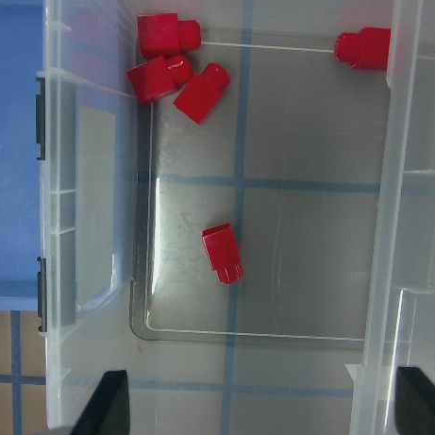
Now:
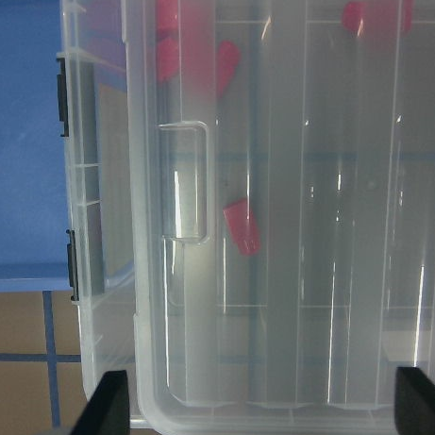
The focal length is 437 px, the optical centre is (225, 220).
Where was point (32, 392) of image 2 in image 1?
out of view
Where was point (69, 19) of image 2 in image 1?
[52, 38]
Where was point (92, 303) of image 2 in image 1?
[62, 335]
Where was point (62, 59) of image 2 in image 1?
[42, 79]
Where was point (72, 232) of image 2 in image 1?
[43, 260]
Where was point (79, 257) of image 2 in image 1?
[50, 287]
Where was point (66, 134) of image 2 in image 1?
[42, 157]
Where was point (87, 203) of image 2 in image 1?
[61, 231]
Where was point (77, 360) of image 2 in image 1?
[45, 383]
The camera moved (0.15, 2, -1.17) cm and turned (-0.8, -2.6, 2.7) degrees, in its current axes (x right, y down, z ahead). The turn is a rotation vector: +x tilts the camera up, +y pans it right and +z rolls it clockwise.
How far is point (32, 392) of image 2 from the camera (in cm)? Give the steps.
In image 1: out of view, so can't triangulate
Estimated depth: about 52.2 cm
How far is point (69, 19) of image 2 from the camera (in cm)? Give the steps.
In image 1: (52, 38)
Lens distortion: small
With the camera's turn undone = (52, 38) rotated by (0.8, 2.6, -2.7) degrees = (65, 42)
Disparity in y = 42 - 19 = 23 px
Pixels from centre = 42 - 220 = -178 px
Depth = (focal length * move down - pixels from centre * move ahead) / disparity = (437 * 2 - (-178) * (-1.17)) / 23 = (874 - 208.26) / 23 = 665.74 / 23 = 28.9 cm
